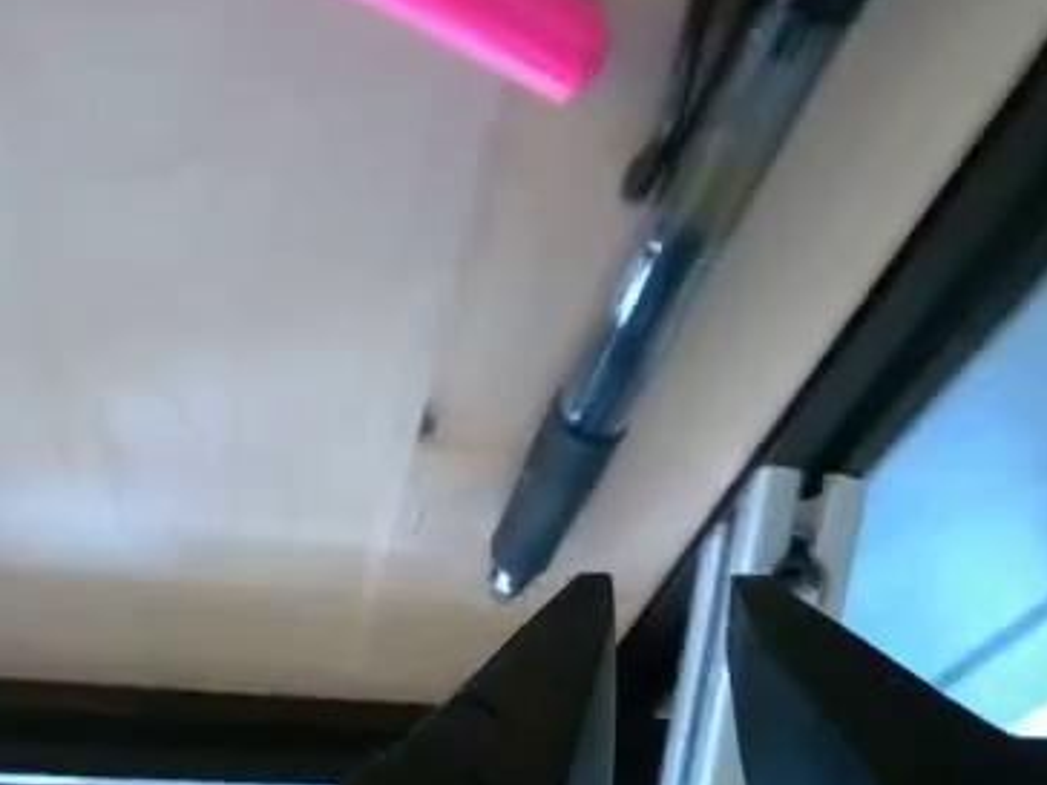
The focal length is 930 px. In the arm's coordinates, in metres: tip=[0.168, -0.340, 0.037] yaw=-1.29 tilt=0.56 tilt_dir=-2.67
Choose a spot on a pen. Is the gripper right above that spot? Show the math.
Pen: pixel (593, 409)
Going straight down, the gripper lands at: (644, 419)
Error right in the image ≈ -0.007 m
Error up in the image ≈ 0.003 m
Image right, in the arm's axes = (cos(yaw), sin(yaw)) = (cos(-1.29), sin(-1.29)) = (0.277, -0.961)
Image up, in the arm's axes = (-sin(yaw), cos(yaw)) = (0.961, 0.277)
Move = error right × image right + error up × image up = -0.007 × (0.277, -0.961) + 0.003 × (0.961, 0.277) = (0.001, 0.008) m
Target = tip + move = (0.168, -0.340) + (0.001, 0.008) = (0.169, -0.332) m
Distance to move = √(0.001² + 0.008²) = 0.008 m
Lined up (within 0.02 m)? 0.008 < 0.02, so yes
